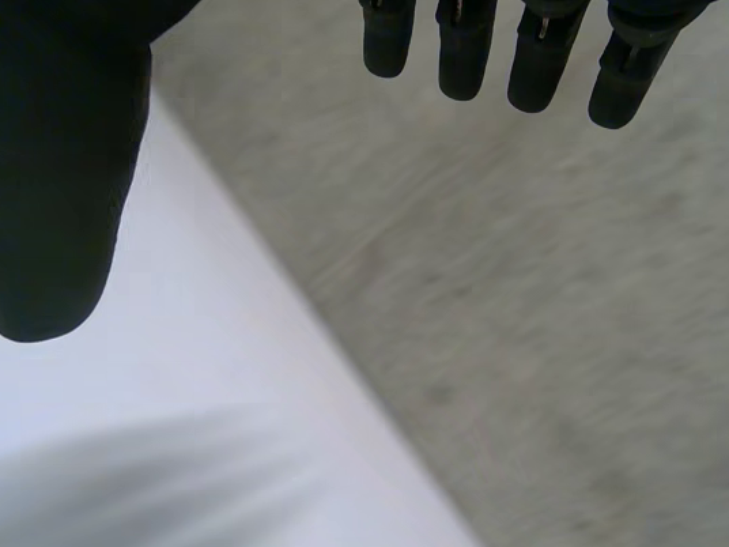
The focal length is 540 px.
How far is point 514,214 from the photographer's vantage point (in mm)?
631

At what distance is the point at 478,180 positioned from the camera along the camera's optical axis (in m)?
0.652

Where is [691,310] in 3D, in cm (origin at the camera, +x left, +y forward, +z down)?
(-34.1, 55.4, 3.9)

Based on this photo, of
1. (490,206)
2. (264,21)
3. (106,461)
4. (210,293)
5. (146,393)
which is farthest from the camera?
(264,21)

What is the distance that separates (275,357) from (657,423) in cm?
40.0

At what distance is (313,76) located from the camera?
75.2 centimetres

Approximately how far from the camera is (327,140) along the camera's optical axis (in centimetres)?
73.1

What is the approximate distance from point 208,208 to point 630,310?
0.501 m

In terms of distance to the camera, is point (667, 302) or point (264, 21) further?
point (264, 21)

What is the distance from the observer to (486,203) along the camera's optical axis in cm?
64.4

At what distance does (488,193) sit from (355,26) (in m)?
0.305

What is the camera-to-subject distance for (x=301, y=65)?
2.497 ft

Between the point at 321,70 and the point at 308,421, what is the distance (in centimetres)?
49.7

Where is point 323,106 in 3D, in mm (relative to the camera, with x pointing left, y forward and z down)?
(57, 740, -228)

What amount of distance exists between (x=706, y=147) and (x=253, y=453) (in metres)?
0.550

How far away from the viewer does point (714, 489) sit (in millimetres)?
525

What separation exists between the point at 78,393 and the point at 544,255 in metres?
0.495

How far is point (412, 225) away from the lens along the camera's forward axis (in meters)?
0.673

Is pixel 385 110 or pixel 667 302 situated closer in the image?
pixel 667 302

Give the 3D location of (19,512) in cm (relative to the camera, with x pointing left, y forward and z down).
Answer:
(14.3, 21.7, 9.9)

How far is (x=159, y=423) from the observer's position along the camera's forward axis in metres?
0.314

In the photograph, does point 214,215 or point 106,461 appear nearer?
point 106,461

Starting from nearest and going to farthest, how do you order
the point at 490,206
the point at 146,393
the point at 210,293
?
the point at 146,393 < the point at 210,293 < the point at 490,206
